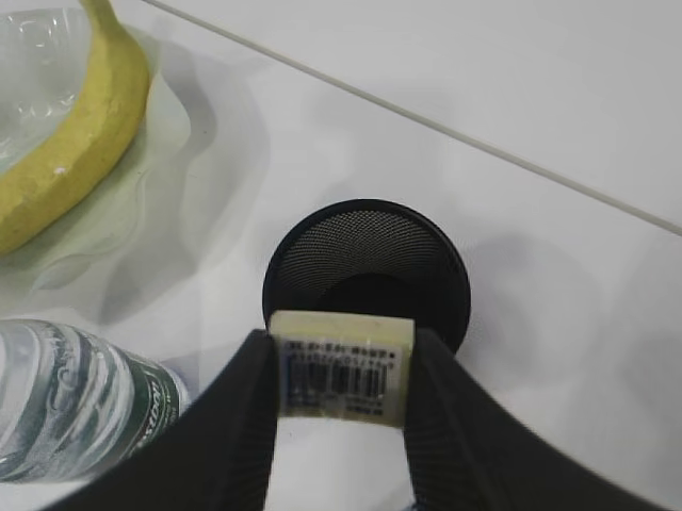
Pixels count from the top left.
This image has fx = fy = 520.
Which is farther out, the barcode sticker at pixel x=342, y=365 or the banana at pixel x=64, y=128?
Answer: banana
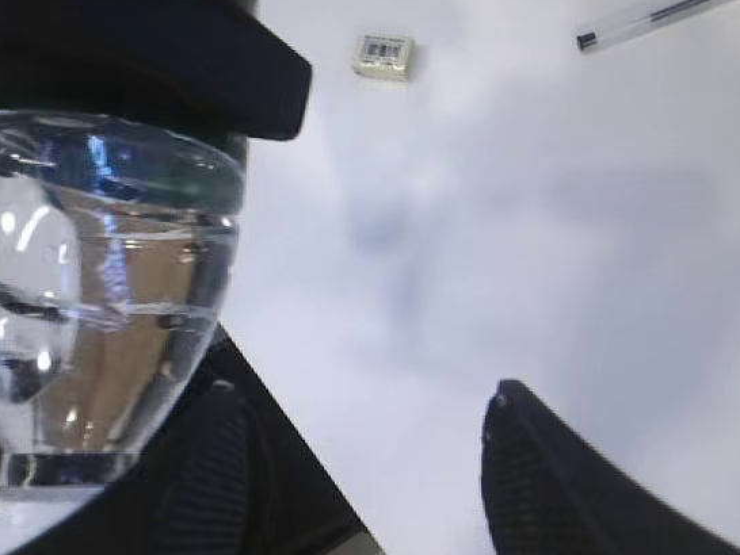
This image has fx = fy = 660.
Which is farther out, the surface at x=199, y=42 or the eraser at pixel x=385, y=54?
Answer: eraser at pixel x=385, y=54
